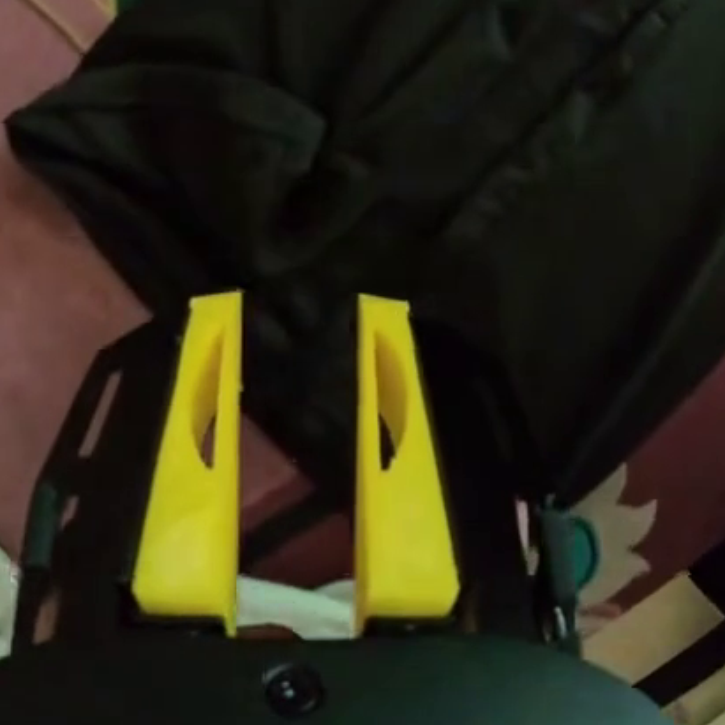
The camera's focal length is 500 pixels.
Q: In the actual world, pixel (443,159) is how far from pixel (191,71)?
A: 12 centimetres.
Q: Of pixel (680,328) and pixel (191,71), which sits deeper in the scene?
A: Pixel (680,328).
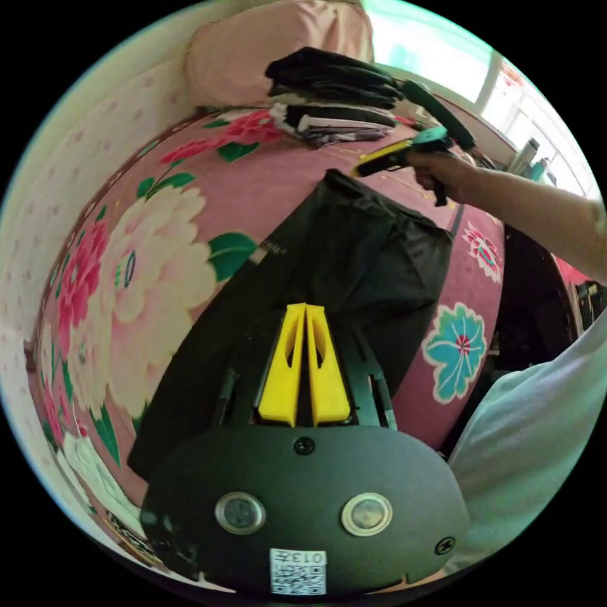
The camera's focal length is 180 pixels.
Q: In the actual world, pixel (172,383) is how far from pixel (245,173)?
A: 54 centimetres.
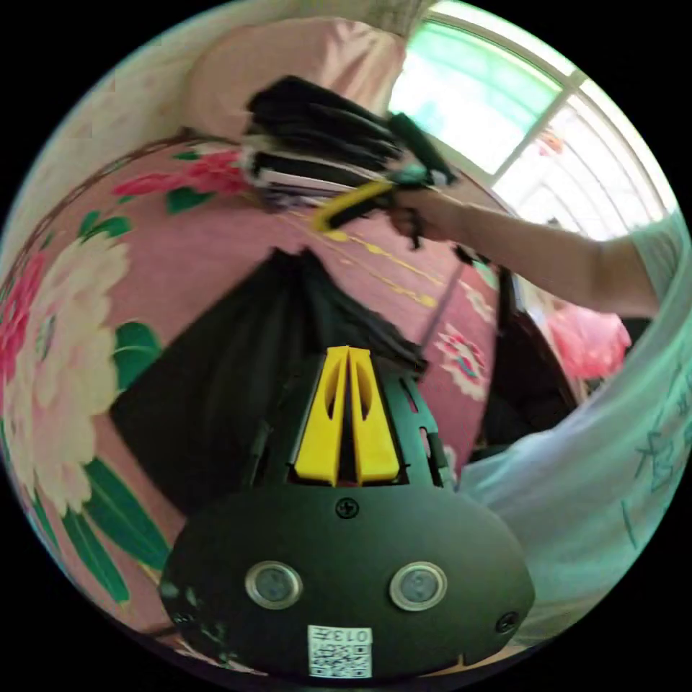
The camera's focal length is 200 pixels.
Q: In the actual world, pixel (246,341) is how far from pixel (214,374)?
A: 7 centimetres.
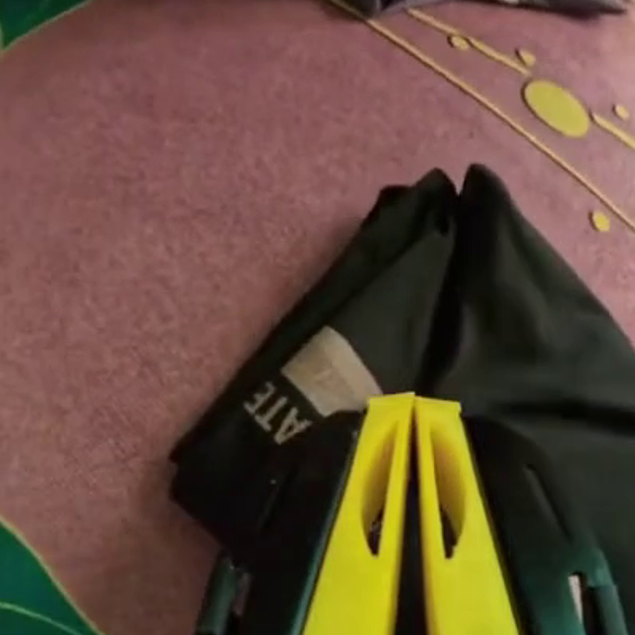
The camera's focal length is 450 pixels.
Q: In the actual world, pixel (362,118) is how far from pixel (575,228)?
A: 16 centimetres.
